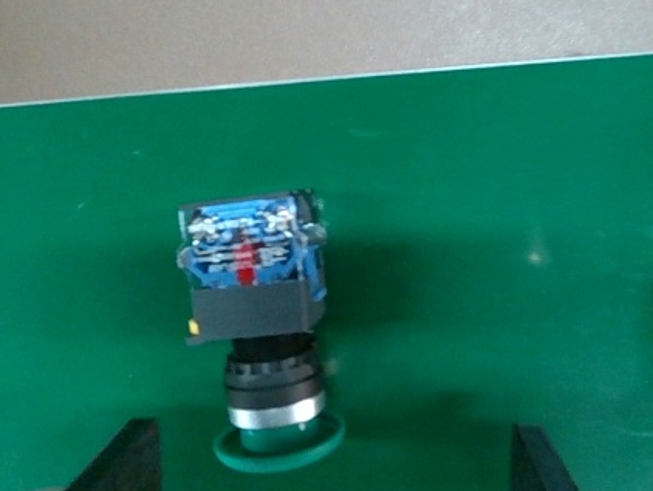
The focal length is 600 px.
Guess how far the point at 466,333 is from the lens.
(A) 71 centimeters
(B) 36 centimeters
(C) 18 centimeters
(D) 141 centimeters
(C) 18 centimeters
Tell me the distance between the point at 642,151 and the green-capped button seen at 257,312.
(A) 7 centimeters
(B) 12 centimeters
(B) 12 centimeters
The point at 466,333 is how far from the point at 276,285?
(A) 10 centimeters
(B) 6 centimeters
(B) 6 centimeters
